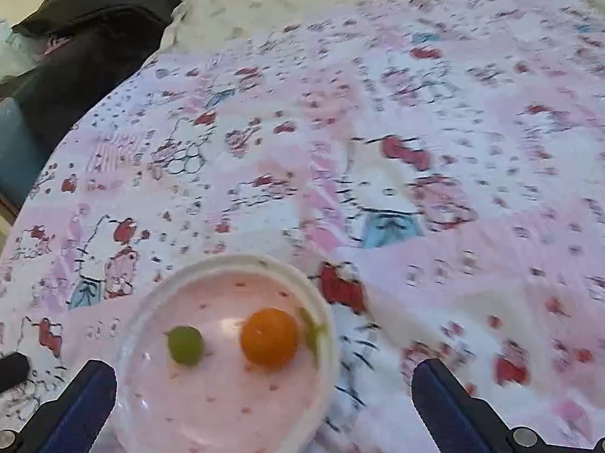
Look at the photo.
What's bigger in reality, the green grape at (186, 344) or the orange fruit at (270, 331)?
Options: the green grape | the orange fruit
the orange fruit

What displacement of the orange fruit at (270, 331), in camera-frame left/right, up/down and forward/back, would make it coincide with the green grape at (186, 344)?
Options: 68 millimeters to the left, 19 millimeters down, 32 millimeters forward | 68 millimeters to the right, 19 millimeters down, 32 millimeters forward
68 millimeters to the left, 19 millimeters down, 32 millimeters forward

